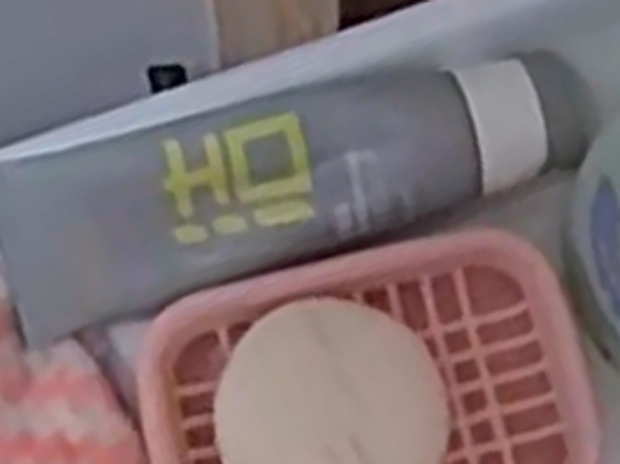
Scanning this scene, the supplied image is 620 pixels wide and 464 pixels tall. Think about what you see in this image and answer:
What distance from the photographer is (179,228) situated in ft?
1.50

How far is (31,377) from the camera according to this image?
18.20 inches

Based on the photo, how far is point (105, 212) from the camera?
0.45m

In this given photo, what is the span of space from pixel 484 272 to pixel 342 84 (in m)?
0.07

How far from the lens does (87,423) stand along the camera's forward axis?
1.507ft

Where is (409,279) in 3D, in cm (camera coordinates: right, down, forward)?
(2.9, 1.4, 46.0)

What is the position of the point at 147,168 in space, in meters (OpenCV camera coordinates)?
(-0.045, -0.018, 0.444)

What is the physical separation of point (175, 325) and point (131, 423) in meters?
0.03

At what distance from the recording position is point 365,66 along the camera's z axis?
46.6cm

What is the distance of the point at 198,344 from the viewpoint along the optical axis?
0.46 meters

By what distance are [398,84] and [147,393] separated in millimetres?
114

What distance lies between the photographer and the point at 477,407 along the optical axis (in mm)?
460

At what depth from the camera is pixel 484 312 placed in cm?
47.1

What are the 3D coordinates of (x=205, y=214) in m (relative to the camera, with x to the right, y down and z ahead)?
(-0.030, -0.005, 0.457)

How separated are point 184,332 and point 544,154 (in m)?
0.12

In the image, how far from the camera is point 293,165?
0.46 m

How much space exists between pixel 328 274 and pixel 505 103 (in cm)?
7.1

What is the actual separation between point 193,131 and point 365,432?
9.6 centimetres
